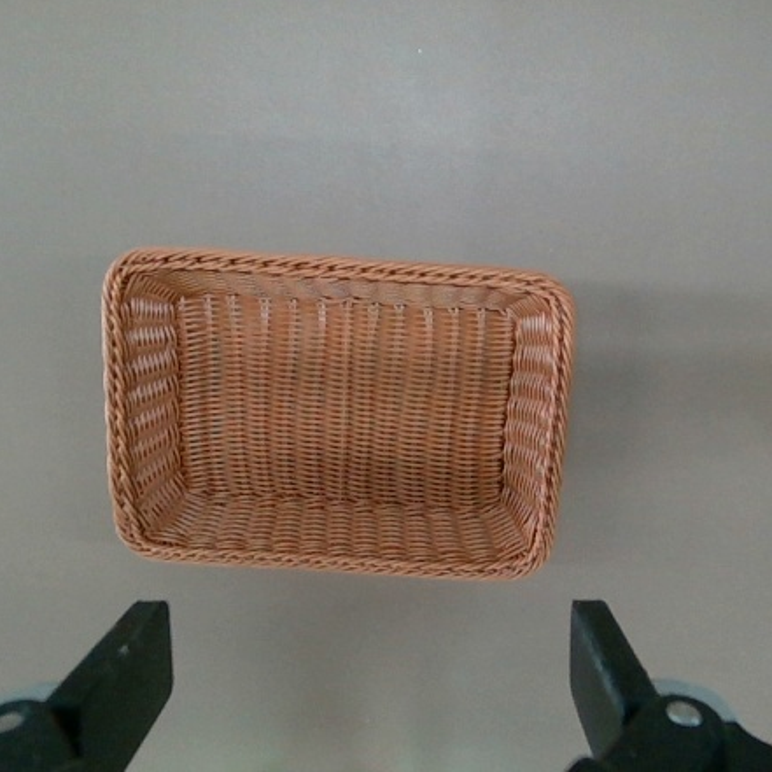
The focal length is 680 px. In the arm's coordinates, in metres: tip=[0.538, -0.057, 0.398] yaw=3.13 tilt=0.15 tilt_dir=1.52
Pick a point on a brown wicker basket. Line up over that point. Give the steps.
Brown wicker basket: pixel (333, 414)
Spot straight below the gripper: (404, 322)
Gap right in the image ≈ -0.061 m
Gap up in the image ≈ -0.077 m
Image right, in the arm's axes = (cos(yaw), sin(yaw)) = (cos(3.13), sin(3.13)) = (-1.000, 0.012)
Image up, in the arm's axes = (-sin(yaw), cos(yaw)) = (-0.012, -1.000)
Move = gap right * image right + gap up * image up = -0.061 * (-1.000, 0.012) + (-0.077) * (-0.012, -1.000) = (0.062, 0.076) m
Goal = tip + move = (0.538, -0.057) + (0.062, 0.076) = (0.600, 0.019) m
Length of the move = sqrt(0.062^2 + 0.076^2) = 0.098 m
Lined up before the move (within 0.02 m)? 0.098 >= 0.02, so no
